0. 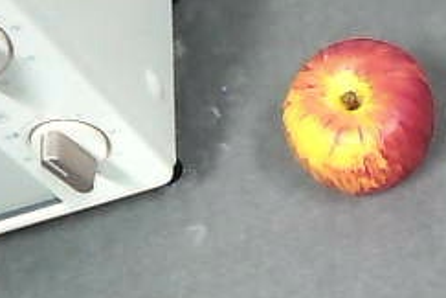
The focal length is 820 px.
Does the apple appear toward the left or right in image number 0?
right
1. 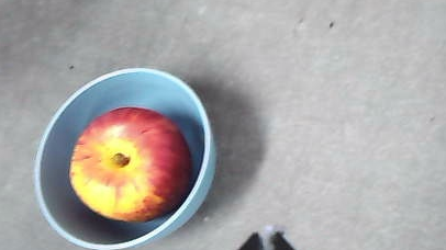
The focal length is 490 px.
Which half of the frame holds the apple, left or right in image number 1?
left
